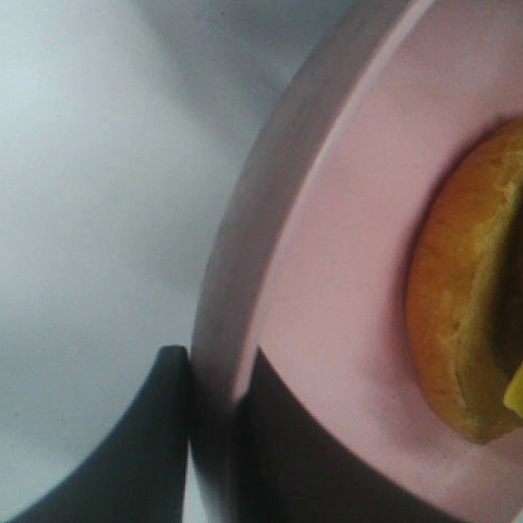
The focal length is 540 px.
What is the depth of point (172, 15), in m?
0.227
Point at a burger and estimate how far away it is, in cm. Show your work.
Location: (459, 293)
Edges: (476, 146), (476, 442)
Size in pixels = 442 - 146 = 296 px
Physical size ≈ 8.1 cm
Distance = focal length · physical size / size in pixels = 540 · 8.1 / 296 = 14.8 cm
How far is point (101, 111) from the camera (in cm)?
22.0
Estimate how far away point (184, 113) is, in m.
0.243
